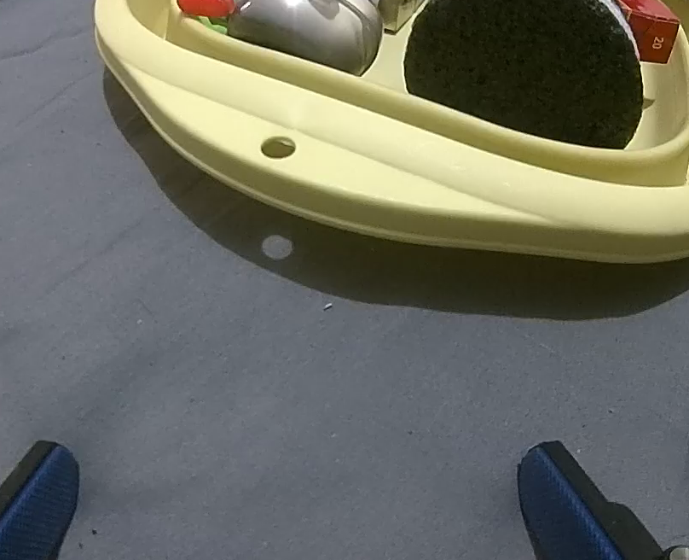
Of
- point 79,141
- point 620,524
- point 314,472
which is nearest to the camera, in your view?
point 620,524

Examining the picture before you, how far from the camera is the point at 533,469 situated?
4.23 inches

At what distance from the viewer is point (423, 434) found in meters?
0.12

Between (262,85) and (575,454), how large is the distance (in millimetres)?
123

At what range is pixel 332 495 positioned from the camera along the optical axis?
107mm

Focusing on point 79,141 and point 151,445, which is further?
point 79,141

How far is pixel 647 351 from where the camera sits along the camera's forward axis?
136mm

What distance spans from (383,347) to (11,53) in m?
0.23

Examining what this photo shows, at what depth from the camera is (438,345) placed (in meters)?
0.13

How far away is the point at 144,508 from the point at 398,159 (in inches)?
3.79

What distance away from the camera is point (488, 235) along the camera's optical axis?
0.12 m

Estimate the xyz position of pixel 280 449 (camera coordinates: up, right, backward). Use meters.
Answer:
(-0.038, -0.014, -0.113)

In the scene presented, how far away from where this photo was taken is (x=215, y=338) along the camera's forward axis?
12.7 cm

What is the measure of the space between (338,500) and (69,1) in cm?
28.5

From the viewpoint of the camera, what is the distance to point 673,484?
0.11 meters

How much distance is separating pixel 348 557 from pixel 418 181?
8.2cm

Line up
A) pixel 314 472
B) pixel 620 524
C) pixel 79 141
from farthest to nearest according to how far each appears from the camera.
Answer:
pixel 79 141 → pixel 314 472 → pixel 620 524

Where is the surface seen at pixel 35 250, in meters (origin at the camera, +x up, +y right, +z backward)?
(0.010, -0.092, -0.137)

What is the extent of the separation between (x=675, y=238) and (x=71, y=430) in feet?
0.52

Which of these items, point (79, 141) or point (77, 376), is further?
point (79, 141)

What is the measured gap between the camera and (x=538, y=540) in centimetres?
10.2

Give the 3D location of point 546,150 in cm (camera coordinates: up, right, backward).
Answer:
(3.3, 5.3, -12.6)
